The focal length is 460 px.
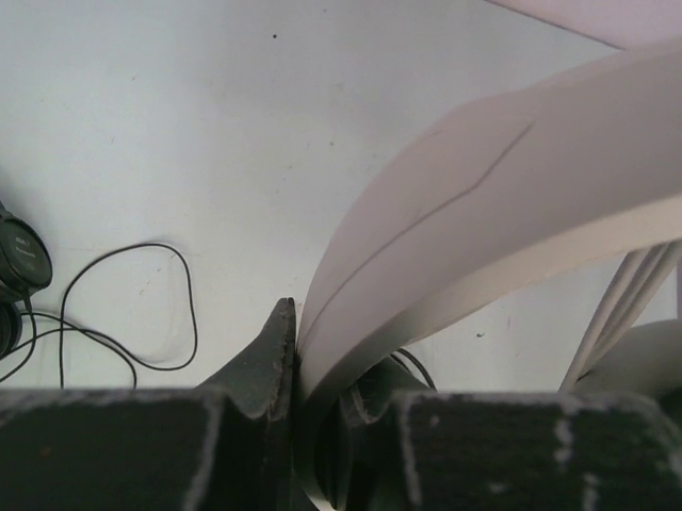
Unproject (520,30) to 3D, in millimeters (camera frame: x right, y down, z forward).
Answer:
(251, -315, 646)

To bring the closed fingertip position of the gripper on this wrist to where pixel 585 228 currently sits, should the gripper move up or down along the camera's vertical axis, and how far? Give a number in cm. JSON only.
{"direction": "up", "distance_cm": 2.2}

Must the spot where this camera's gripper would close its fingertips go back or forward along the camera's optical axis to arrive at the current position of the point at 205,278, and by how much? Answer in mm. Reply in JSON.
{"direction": "forward", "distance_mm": 308}

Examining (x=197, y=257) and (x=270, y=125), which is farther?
(x=270, y=125)

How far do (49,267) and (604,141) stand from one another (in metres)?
0.443

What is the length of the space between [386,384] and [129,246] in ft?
1.351

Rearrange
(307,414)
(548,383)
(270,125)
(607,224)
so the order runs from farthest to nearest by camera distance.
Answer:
(548,383)
(270,125)
(307,414)
(607,224)

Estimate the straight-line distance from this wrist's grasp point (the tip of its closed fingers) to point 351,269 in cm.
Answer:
6.3

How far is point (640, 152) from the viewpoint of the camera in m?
0.062

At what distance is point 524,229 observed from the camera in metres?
0.065

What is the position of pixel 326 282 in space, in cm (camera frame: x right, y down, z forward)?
(-0.3, 0.6, 9.7)

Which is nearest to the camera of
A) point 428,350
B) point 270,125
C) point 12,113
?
point 12,113

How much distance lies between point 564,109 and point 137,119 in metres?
0.456

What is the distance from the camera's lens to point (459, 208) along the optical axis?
74 millimetres

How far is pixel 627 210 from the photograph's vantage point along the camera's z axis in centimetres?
5.9

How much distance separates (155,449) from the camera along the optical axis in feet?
0.103

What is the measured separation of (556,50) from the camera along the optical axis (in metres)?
0.670

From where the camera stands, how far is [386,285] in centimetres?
7.7

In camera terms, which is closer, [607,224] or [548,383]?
[607,224]

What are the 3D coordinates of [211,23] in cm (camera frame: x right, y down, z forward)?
(-13.9, -24.8, 48.3)

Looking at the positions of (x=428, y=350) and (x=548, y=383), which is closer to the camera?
(x=428, y=350)

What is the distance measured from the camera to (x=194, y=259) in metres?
0.455

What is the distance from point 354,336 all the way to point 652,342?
5.35 inches

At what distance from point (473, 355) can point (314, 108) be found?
35.2 cm

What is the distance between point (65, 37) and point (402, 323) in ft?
1.645

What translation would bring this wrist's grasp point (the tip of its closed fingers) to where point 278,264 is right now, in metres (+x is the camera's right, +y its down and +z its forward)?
(-0.059, -0.008, 0.338)

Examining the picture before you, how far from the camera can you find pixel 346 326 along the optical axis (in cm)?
8.2
